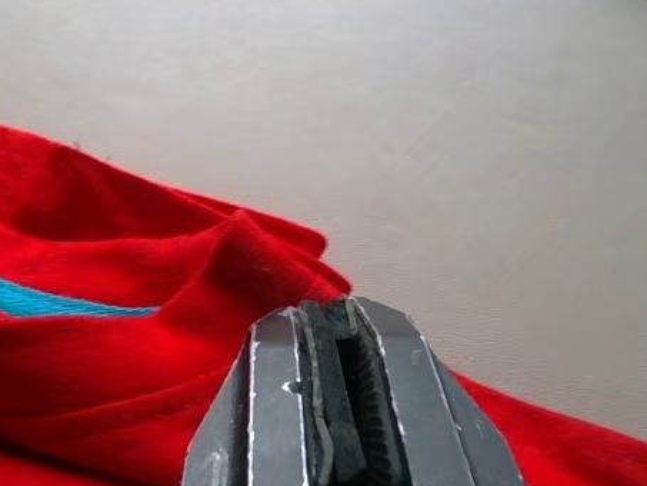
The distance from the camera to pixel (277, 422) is 6.4 cm.
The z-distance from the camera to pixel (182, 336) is 10.5 cm.
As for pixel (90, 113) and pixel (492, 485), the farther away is pixel (90, 113).
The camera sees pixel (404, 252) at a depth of 14.7 cm.
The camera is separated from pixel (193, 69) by 17.6 cm.
